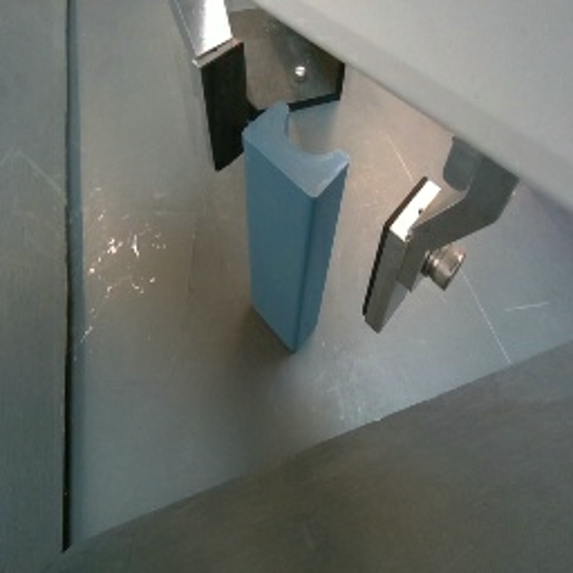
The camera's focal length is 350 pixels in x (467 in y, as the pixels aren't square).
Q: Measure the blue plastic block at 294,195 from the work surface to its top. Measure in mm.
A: 100
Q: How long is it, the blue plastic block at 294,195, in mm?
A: 94
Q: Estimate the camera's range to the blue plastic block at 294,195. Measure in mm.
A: 131
